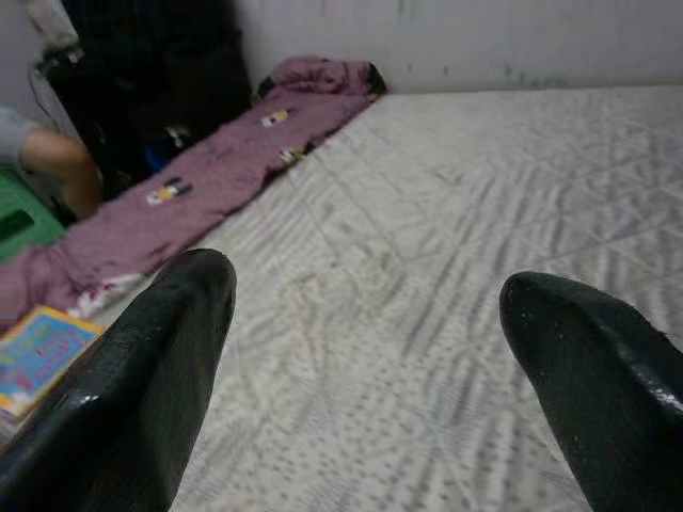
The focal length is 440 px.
I'd like the distance from the camera to the book at x=37, y=357. approx. 680 mm
Need depth of the surface at x=217, y=155 from the camera. approx. 1236 mm
distance from camera to the surface at x=363, y=108? approx. 1353 mm
From this vantage point, how far off is the surface at x=332, y=377? approx. 546 mm
Would the surface at x=317, y=474 be more than 300 mm from the camera in this shot? yes
Which of the surface at x=258, y=271 or the surface at x=422, y=495 is the shorter distance from the camera? the surface at x=422, y=495
